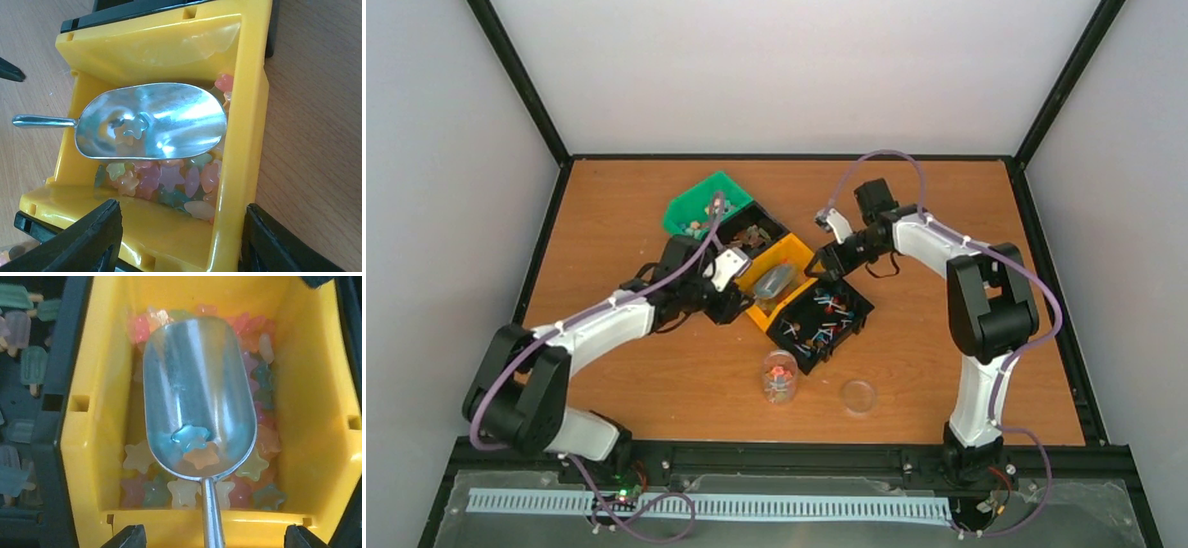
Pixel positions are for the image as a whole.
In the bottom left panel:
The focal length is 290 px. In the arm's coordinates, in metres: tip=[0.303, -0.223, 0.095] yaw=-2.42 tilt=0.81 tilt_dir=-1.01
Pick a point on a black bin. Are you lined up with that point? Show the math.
Black bin: pixel (352, 527)
Spot straight below the gripper: (206, 546)
Error right in the image ≈ 0.075 m
Error up in the image ≈ 0.009 m
Image right, in the arm's axes = (cos(yaw), sin(yaw)) = (cos(-2.42), sin(-2.42)) = (-0.751, -0.661)
Image up, in the arm's axes = (-sin(yaw), cos(yaw)) = (0.661, -0.751)
Move = error right × image right + error up × image up = 0.075 × (-0.751, -0.661) + 0.009 × (0.661, -0.751) = (-0.050, -0.056) m
Target = tip + move = (0.303, -0.223) + (-0.050, -0.056) = (0.253, -0.279) m
Length of the move = √((-0.050)² + (-0.056)²) = 0.075 m
Lined up (within 0.02 m)? 0.075 ≥ 0.02, so no
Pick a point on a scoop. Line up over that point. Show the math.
Scoop: pixel (195, 401)
Spot straight below the gripper: (206, 546)
Error right in the image ≈ -0.005 m
Error up in the image ≈ 0.076 m
Image right, in the arm's axes = (cos(yaw), sin(yaw)) = (cos(-2.42), sin(-2.42)) = (-0.751, -0.661)
Image up, in the arm's axes = (-sin(yaw), cos(yaw)) = (0.661, -0.751)
Move = error right × image right + error up × image up = -0.005 × (-0.751, -0.661) + 0.076 × (0.661, -0.751) = (0.054, -0.054) m
Target = tip + move = (0.303, -0.223) + (0.054, -0.054) = (0.357, -0.277) m
Length of the move = √(0.054² + (-0.054)²) = 0.076 m
Lined up already (within 0.02 m)? 0.076 ≥ 0.02, so no
